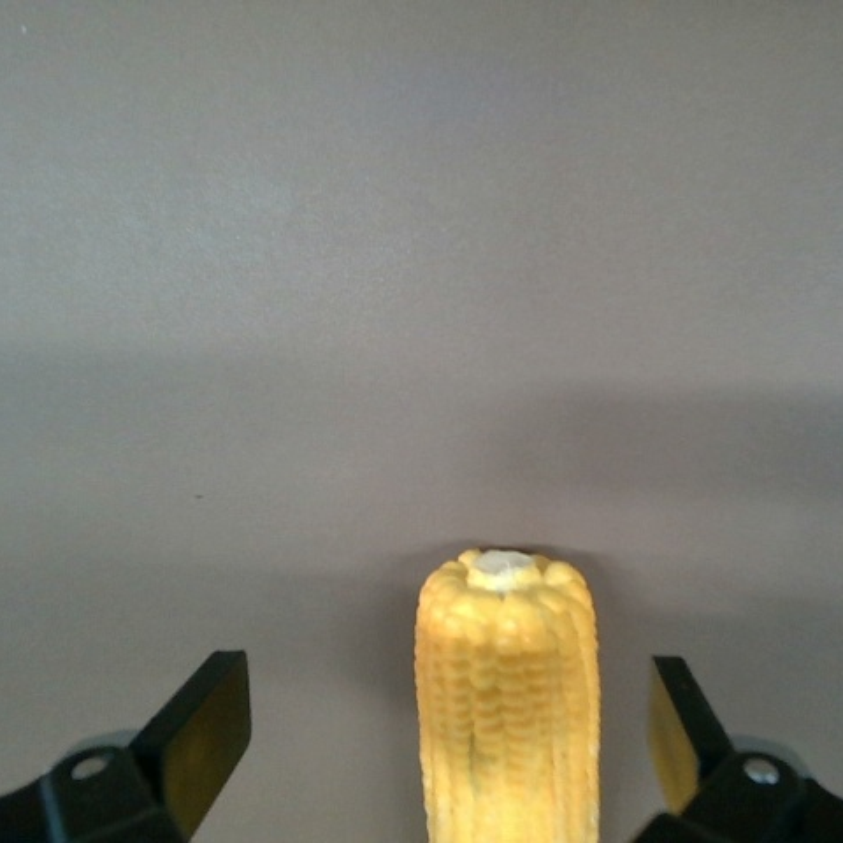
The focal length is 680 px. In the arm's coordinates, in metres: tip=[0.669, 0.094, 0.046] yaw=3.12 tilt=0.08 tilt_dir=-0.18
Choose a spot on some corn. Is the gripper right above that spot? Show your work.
Corn: pixel (504, 657)
Spot straight below the gripper: (459, 656)
Error right in the image ≈ 0.011 m
Error up in the image ≈ 0.000 m
Image right, in the arm's axes = (cos(yaw), sin(yaw)) = (cos(3.12), sin(3.12)) = (-1.000, 0.022)
Image up, in the arm's axes = (-sin(yaw), cos(yaw)) = (-0.022, -1.000)
Move = error right · image right + error up · image up = 0.011 · (-1.000, 0.022) + 0.000 · (-0.022, -1.000) = (-0.011, 0.000) m
Goal = tip + move = (0.669, 0.094) + (-0.011, 0.000) = (0.658, 0.094) m
Length of the move = √((-0.011)² + 0.000²) = 0.011 m
Lined up (within 0.02 m)? 0.011 < 0.02, so yes
